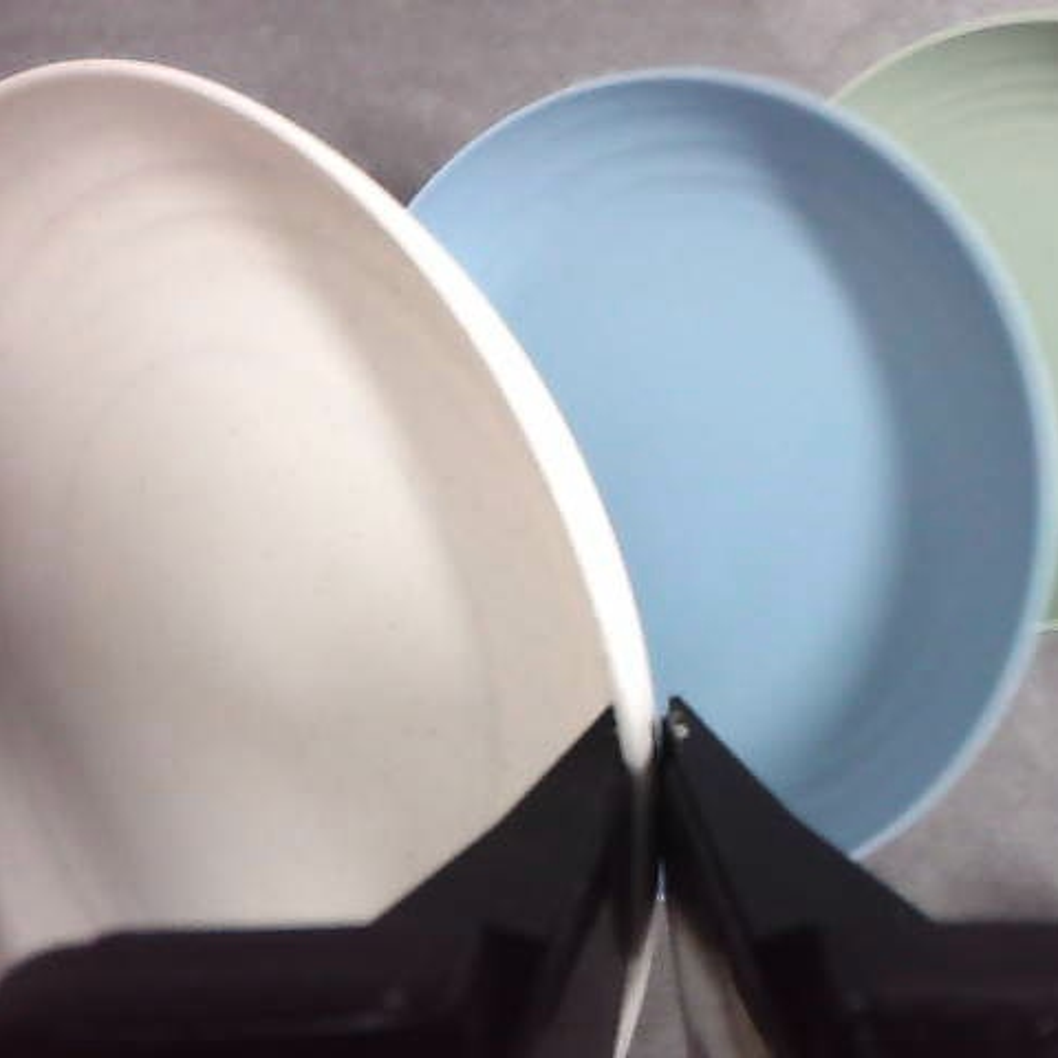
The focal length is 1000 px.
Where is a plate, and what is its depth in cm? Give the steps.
Pixel: (774, 340)
Endpoints: (622, 77), (968, 754)
Size in pixels = sqrt((968 - 622)**2 + (754 - 77)**2) = 760 px
Actual size ~ 16.9 cm
Depth = focal length * actual size / size in pixels = 1000 * 16.9 / 760 = 22.2 cm
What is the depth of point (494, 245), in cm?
26.7
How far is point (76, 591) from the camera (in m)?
0.194
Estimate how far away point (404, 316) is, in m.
0.140
